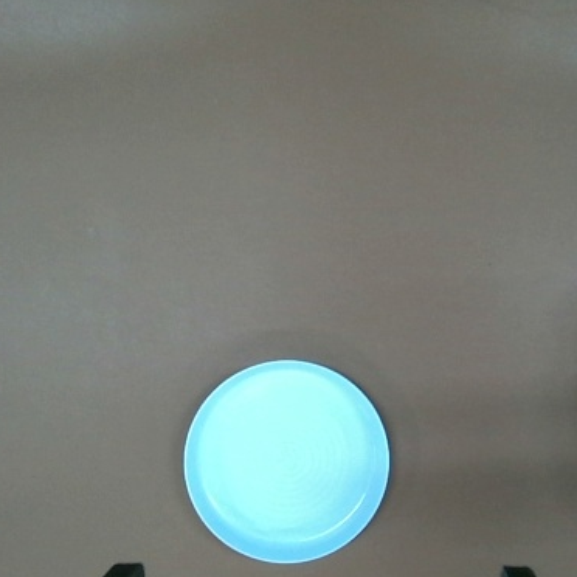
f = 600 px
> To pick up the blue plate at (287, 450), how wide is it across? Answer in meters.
0.185
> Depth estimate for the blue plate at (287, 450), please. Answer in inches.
22.0
